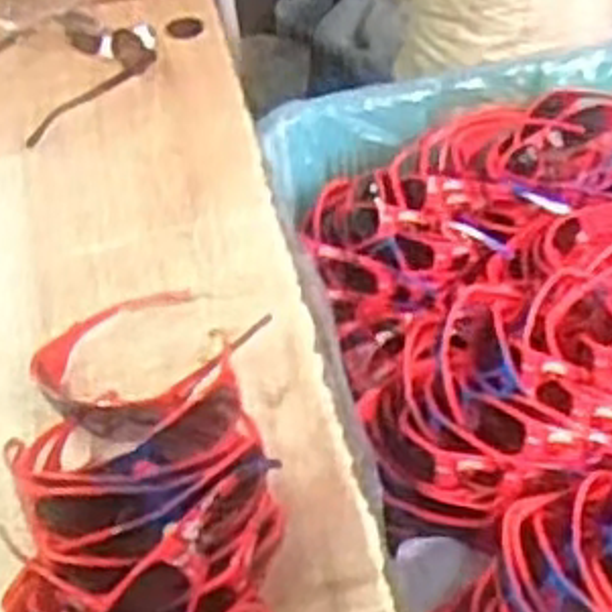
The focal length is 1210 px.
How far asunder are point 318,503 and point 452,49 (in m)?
0.654

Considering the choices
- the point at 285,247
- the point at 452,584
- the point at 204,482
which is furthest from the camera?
the point at 285,247

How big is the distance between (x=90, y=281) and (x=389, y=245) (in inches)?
10.71

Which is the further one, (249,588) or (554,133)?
(554,133)

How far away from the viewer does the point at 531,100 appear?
1127mm

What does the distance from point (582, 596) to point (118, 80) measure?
2.070ft

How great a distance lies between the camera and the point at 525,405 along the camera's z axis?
81.4cm

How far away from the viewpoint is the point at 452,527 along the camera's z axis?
832 mm

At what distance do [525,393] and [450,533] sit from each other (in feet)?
0.361

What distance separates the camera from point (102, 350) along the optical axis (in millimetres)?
844

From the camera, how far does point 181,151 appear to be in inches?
40.24

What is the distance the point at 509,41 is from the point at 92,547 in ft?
2.555

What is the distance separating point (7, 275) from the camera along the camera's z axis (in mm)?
926

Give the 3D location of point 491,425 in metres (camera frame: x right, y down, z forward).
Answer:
(0.127, 0.082, 0.825)

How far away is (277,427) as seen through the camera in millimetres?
782

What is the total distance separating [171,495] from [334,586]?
110 millimetres

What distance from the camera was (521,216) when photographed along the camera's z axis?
3.462 ft

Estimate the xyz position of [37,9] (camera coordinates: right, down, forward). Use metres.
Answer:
(-0.252, -0.280, 1.148)

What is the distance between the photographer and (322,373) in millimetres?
810

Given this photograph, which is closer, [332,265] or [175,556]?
[175,556]

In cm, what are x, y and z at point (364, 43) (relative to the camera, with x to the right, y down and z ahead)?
(9.6, -42.7, 195.7)

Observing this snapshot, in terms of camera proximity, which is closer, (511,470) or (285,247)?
(511,470)

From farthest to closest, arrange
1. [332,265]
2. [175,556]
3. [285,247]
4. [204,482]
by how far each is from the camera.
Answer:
[332,265], [285,247], [204,482], [175,556]
